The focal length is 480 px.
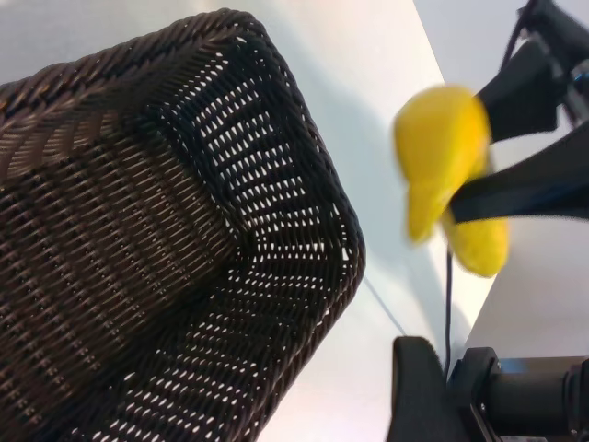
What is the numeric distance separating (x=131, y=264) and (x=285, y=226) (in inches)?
3.62

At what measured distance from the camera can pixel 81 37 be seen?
0.846 ft

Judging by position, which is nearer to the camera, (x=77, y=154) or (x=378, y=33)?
(x=77, y=154)

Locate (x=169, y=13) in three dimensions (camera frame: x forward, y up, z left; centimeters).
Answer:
(30.8, 12.6, 8.4)

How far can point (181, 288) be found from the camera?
28.2cm

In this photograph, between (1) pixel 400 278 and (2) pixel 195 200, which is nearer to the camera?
(2) pixel 195 200

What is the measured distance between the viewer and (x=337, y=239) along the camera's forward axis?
11.21 inches

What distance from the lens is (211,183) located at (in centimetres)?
29.9

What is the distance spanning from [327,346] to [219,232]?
15.0 cm

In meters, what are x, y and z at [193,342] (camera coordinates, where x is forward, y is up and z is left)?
(0.263, -0.073, 0.058)

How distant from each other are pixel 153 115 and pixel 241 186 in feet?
0.215

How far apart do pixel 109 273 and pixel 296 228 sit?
10.8cm

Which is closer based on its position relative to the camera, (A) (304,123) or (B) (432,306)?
(A) (304,123)

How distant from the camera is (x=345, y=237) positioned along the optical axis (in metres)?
0.285

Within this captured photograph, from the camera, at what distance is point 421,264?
55.9 cm

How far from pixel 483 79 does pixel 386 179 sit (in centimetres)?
24.3

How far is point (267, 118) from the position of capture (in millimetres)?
270

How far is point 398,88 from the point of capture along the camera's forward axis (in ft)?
1.875

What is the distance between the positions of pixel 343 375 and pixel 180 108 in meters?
0.259

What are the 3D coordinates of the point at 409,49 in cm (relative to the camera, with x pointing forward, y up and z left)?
(61.1, 20.4, -13.8)

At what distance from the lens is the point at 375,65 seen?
1.739ft
